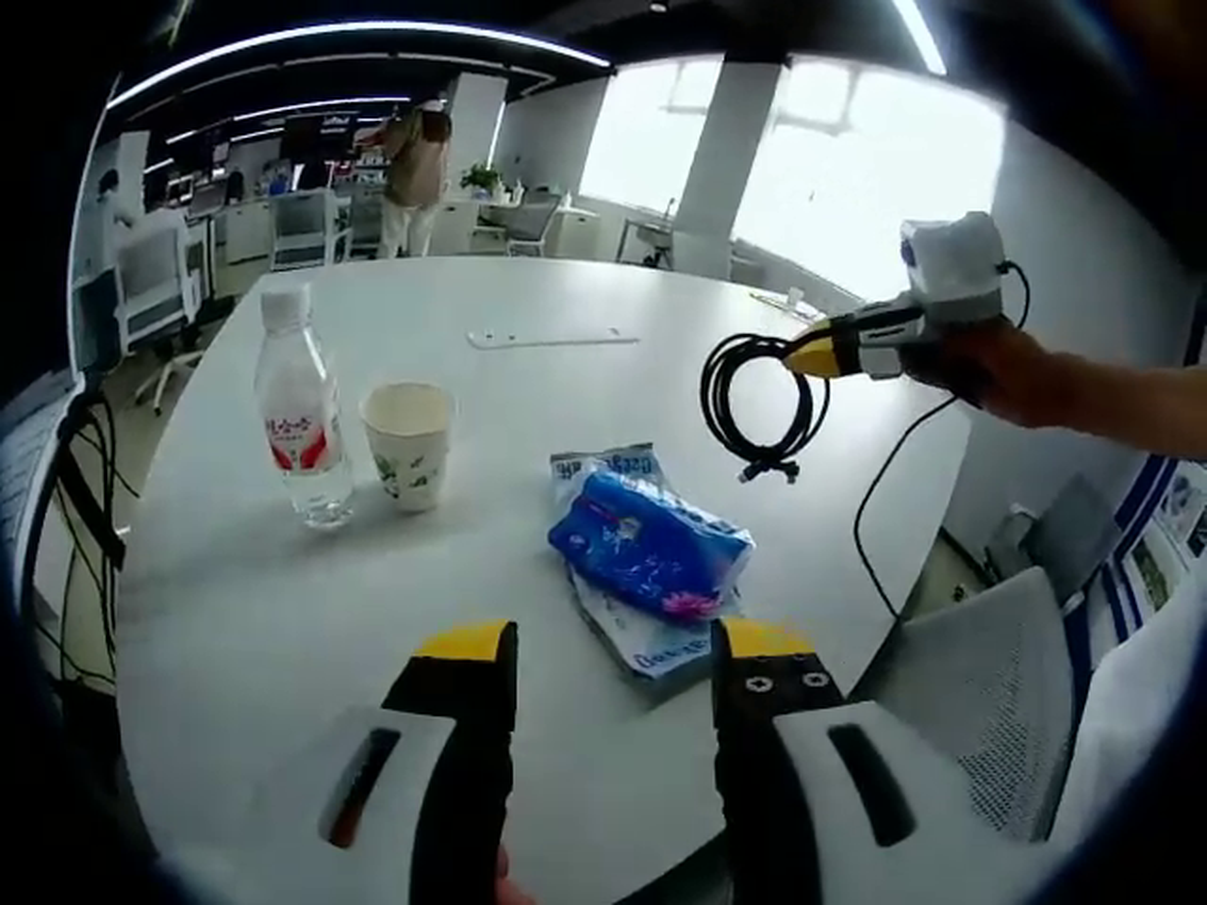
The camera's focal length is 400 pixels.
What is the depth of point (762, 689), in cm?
6.9
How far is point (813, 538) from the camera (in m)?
0.367
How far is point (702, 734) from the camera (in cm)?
19.4
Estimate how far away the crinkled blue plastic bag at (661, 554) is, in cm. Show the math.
Physical size ≈ 13.1 cm
Edge pixels: (569, 506), (730, 590)
Size in the image = √((730 − 569)² + (590 − 506)²) = 182 px
Distance = focal length × physical size ÷ size in the image = 400 × 13.1 ÷ 182 = 28.8 cm
